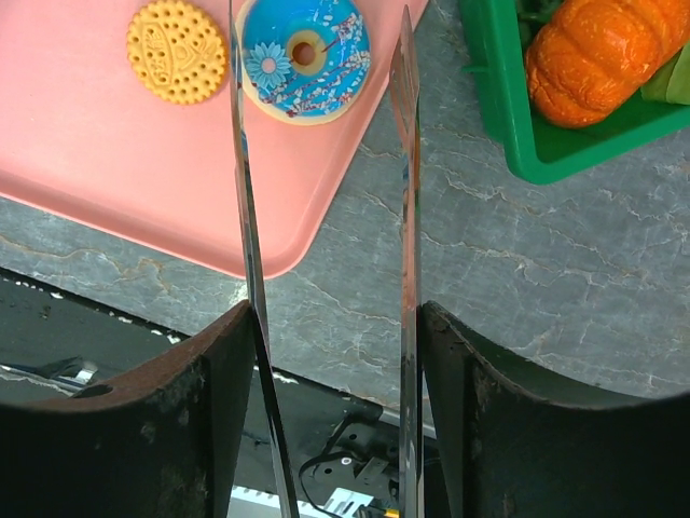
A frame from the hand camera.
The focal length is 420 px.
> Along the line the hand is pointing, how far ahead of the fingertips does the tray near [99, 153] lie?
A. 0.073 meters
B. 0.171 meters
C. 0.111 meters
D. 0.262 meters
C.
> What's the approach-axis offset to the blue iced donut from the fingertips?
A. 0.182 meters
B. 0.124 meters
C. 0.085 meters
B.
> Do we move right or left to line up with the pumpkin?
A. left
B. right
B.
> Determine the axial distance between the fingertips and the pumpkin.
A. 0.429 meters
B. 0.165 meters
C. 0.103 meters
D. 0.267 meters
C.
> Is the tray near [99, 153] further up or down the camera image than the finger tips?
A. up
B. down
A.
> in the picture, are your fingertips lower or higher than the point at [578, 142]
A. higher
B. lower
B.
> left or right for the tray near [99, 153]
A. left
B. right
A.
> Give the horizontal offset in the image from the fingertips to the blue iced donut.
0.014 meters left
